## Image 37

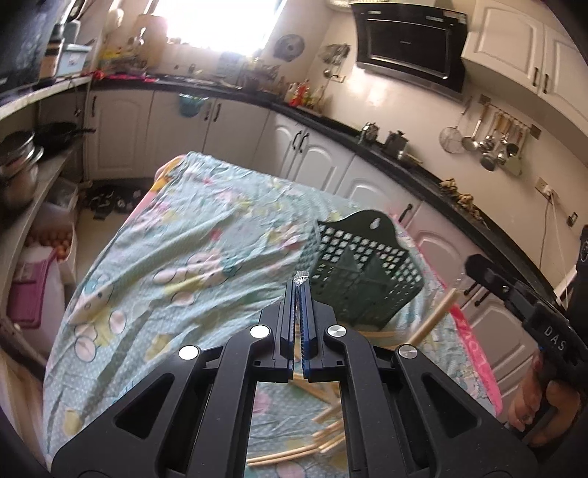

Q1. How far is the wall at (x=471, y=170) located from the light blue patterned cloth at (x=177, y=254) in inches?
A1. 55.5

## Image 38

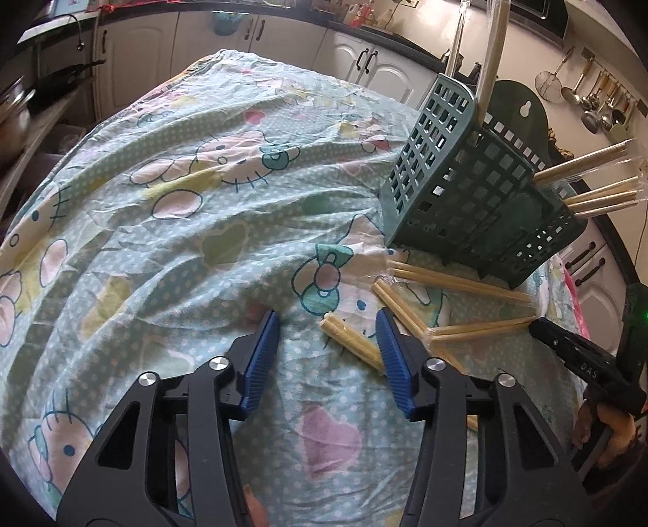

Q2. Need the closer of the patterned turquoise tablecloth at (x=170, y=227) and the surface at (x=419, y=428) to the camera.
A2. surface at (x=419, y=428)

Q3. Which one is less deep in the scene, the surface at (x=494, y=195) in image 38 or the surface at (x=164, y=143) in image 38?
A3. surface at (x=494, y=195) in image 38

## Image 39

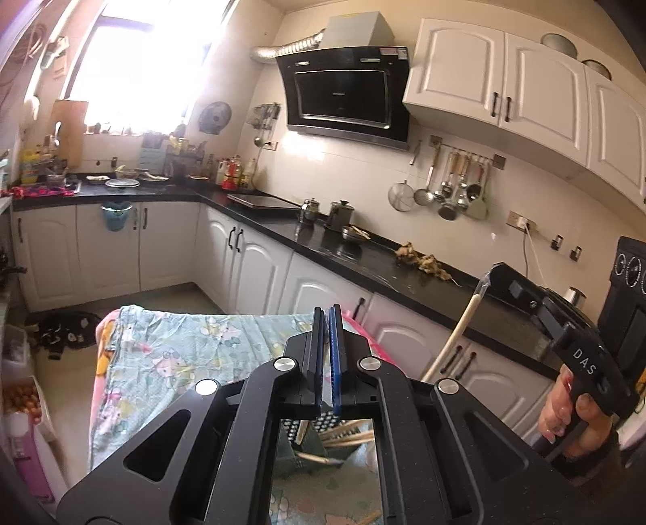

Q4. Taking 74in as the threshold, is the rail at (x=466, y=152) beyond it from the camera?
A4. Nope.

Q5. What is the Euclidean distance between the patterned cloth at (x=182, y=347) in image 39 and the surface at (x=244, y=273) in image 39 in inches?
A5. 30.4

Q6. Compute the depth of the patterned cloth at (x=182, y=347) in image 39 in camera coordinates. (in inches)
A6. 20.0

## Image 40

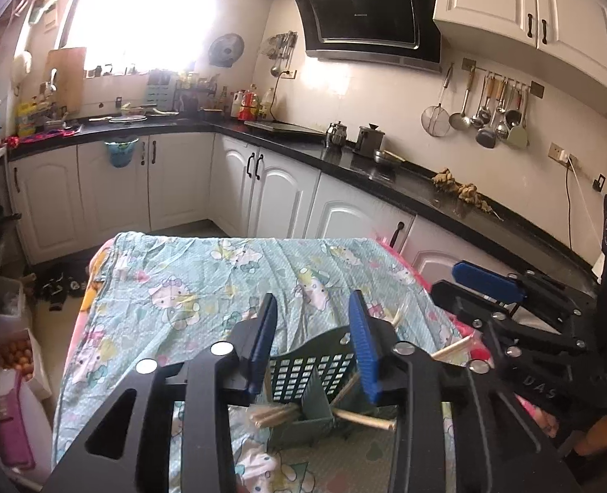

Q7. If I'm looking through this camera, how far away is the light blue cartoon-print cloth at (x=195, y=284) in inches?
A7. 18.0

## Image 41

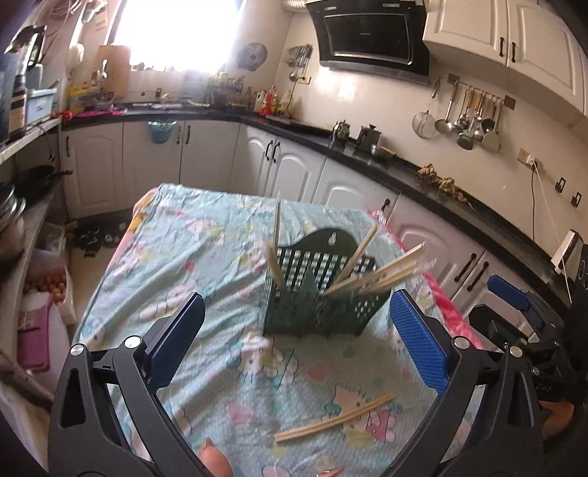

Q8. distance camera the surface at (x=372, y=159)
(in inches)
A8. 38.7

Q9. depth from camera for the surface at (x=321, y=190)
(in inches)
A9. 42.0

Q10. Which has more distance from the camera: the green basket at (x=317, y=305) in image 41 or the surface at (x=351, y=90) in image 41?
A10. surface at (x=351, y=90) in image 41

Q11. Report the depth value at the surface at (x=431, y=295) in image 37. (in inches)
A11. 18.4

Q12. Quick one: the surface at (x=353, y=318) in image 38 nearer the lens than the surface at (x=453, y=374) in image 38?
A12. Nope.

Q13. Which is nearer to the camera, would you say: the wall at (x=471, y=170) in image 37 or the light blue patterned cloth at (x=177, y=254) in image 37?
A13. light blue patterned cloth

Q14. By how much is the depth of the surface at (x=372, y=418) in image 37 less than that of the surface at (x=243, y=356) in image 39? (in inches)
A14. 20.4

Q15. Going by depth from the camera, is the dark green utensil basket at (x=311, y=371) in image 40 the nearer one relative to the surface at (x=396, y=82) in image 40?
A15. Yep.

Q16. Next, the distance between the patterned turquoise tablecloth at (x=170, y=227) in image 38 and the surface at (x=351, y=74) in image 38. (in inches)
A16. 49.2

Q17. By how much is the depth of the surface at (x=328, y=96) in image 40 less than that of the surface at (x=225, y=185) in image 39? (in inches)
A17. 11.8

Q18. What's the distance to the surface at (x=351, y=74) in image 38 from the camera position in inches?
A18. 38.6

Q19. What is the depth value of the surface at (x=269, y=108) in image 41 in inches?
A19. 64.9

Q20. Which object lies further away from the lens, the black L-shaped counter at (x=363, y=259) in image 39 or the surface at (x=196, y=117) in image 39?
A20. surface at (x=196, y=117) in image 39

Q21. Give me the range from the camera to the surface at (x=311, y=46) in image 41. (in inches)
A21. 57.6

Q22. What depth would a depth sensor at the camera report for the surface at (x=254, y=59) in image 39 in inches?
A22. 65.0

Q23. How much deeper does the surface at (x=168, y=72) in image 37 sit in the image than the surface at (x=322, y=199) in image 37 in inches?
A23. 21.8

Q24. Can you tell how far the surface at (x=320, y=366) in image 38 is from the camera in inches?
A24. 4.3

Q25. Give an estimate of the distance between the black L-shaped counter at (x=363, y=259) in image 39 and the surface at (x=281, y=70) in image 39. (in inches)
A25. 52.9

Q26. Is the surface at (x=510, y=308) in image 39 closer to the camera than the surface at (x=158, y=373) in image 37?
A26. Nope.

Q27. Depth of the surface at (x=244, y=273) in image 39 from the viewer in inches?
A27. 49.8

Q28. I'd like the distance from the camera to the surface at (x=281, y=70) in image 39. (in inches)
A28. 50.7

